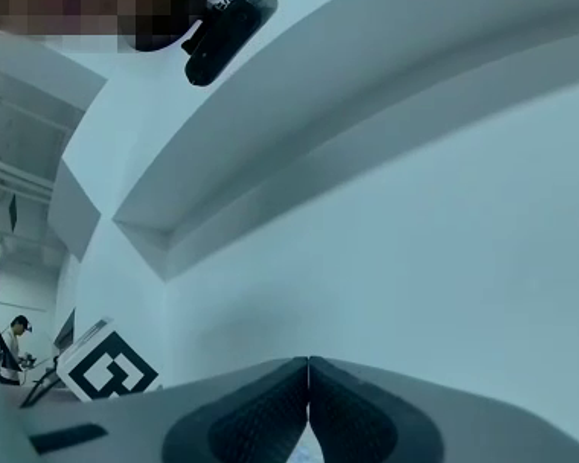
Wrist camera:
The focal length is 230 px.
Between the surface at <492, 212> and the surface at <182, 306>, the one that comes first in depth is the surface at <492, 212>.
Relative to the camera, the surface at <220, 338> sits at a depth of 38.5 cm.
From the surface at <329, 338> to the surface at <182, 306> it is 36.9 cm.
Between the surface at <203, 354> and the surface at <439, 163>, the one that comes first in depth is the surface at <439, 163>.
